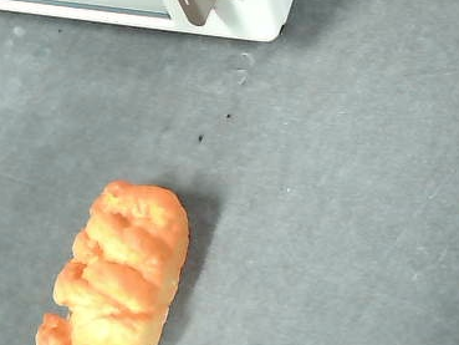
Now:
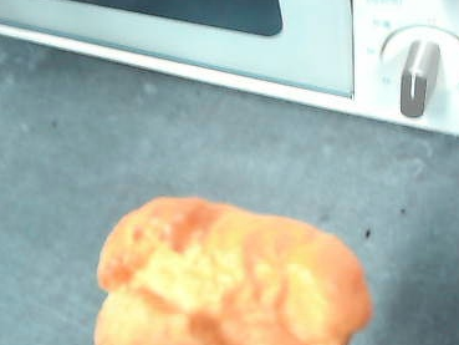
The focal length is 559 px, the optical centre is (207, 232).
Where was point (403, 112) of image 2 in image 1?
[191, 22]
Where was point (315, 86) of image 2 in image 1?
[139, 9]
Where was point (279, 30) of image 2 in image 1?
out of view
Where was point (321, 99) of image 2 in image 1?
[149, 21]
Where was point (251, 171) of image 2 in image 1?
[105, 95]
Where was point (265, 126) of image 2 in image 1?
[117, 54]
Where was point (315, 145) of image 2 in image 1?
[158, 66]
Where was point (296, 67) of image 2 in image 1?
out of view
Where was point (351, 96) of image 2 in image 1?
[168, 16]
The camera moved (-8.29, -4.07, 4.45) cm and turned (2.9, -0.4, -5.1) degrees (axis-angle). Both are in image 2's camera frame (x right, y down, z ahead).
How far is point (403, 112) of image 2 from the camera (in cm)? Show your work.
Match in image 1: (191, 22)
Lens distortion: small
Corrected for the turn = (191, 22) rotated by (-2.9, 0.4, 5.1) degrees = (212, 53)
Disparity in x = 212 - 403 = -191 px
Pixels from centre = 212 - 207 = 5 px
Depth = (focal length × move right - pixels from centre × move ahead) / disparity = (559 × (-8.29) - 5 × 4.45) / (-191) = (-4634.11 - 22.25) / (-191) = -4656.36 / (-191) = 24.4 cm
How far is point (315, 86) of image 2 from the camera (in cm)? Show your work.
Match in image 1: (139, 9)
Lens distortion: small
Corrected for the turn = (139, 9) rotated by (-2.9, 0.4, 5.1) degrees = (163, 36)
Disparity in x = 163 - 315 = -152 px
Pixels from centre = 163 - 207 = -44 px
Depth = (focal length × move right - pixels from centre × move ahead) / disparity = (559 × (-8.29) - (-44) × 4.45) / (-152) = (-4634.11 - (-195.8)) / (-152) = -4438.31 / (-152) = 29.2 cm
